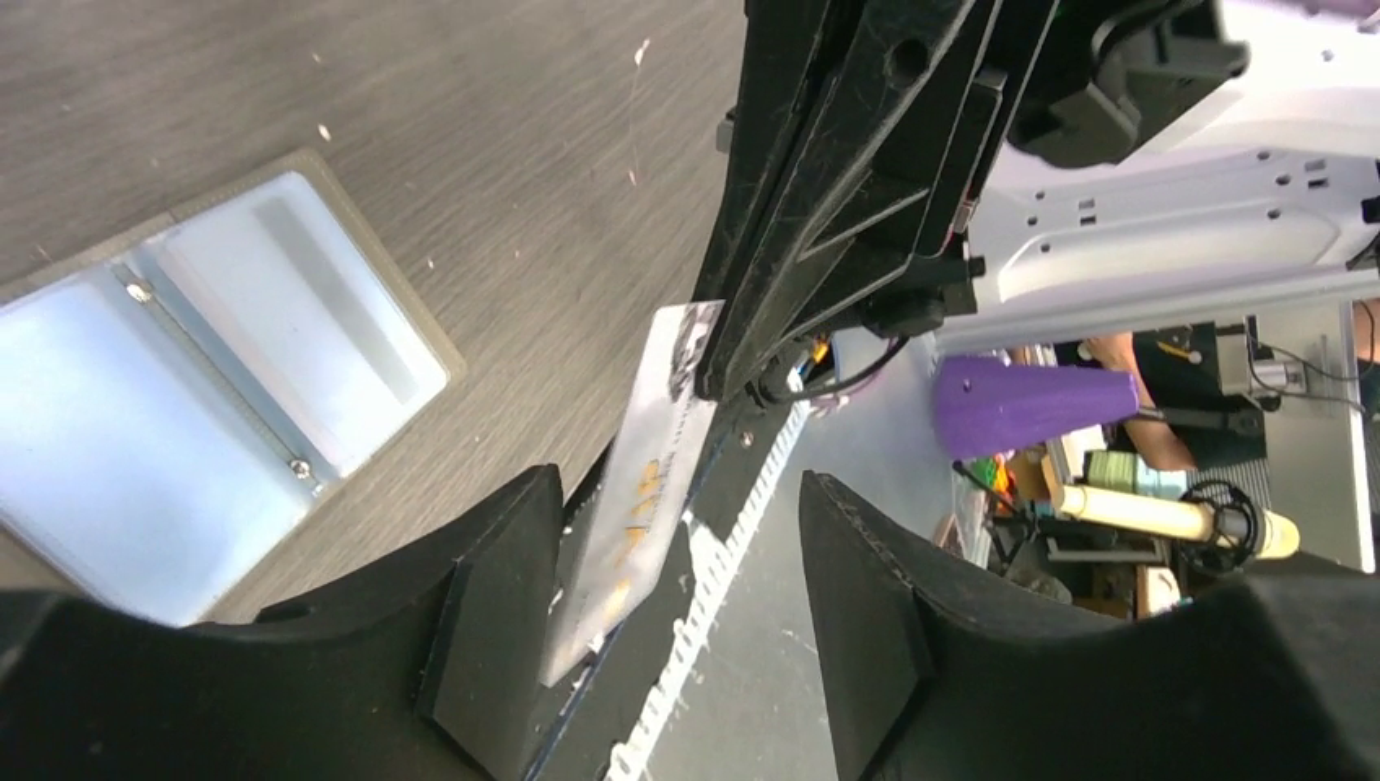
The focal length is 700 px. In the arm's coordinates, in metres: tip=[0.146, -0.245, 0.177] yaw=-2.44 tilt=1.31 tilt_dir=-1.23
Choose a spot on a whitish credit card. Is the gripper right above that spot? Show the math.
Whitish credit card: pixel (640, 505)
Going straight down, the gripper lands at: (642, 482)
Offset right in the image ≈ 0.005 m
Offset up in the image ≈ -0.004 m
Image right, in the arm's axes = (cos(yaw), sin(yaw)) = (cos(-2.44), sin(-2.44)) = (-0.764, -0.645)
Image up, in the arm's axes = (-sin(yaw), cos(yaw)) = (0.645, -0.764)
Move = offset right × image right + offset up × image up = 0.005 × (-0.764, -0.645) + (-0.004) × (0.645, -0.764) = (-0.006, 0.000) m
Goal = tip + move = (0.146, -0.245) + (-0.006, 0.000) = (0.140, -0.245) m
Length of the move = √((-0.006)² + 0.000²) = 0.006 m
Lined up (within 0.02 m)? 0.006 < 0.02, so yes
